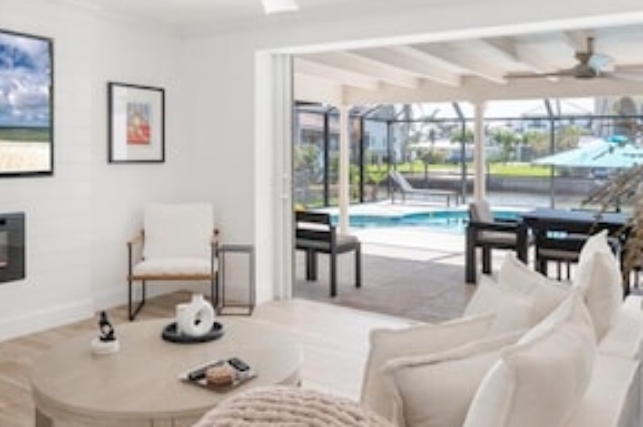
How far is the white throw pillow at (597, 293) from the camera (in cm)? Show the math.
Edges: (604, 232), (597, 341)
Physical span ≈ 35.9 cm
Span in pixels = √((604 − 597)² + (341 − 232)²) = 109 px
Focal length ≈ 600 px
Depth = focal length × physical span / span in pixels = 600 × 35.9 / 109 = 197.6 cm
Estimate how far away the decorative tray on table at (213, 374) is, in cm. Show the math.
Edges: (186, 383), (247, 362)
Physical span ≈ 25.0 cm
Span in pixels = √((247 − 186)² + (383 − 362)²) = 65 px
Depth = focal length × physical span / span in pixels = 600 × 25.0 / 65 = 230.8 cm
